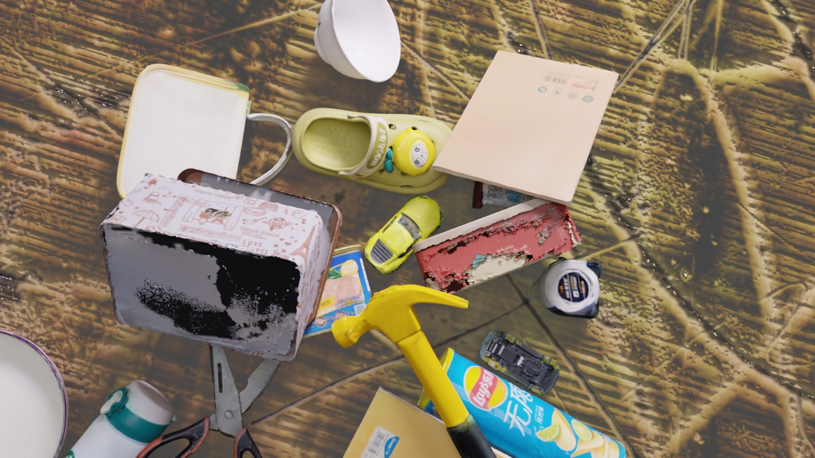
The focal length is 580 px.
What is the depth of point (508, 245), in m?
0.587
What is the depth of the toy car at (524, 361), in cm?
64.6
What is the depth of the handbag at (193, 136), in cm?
66.9
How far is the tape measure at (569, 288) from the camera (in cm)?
66.2
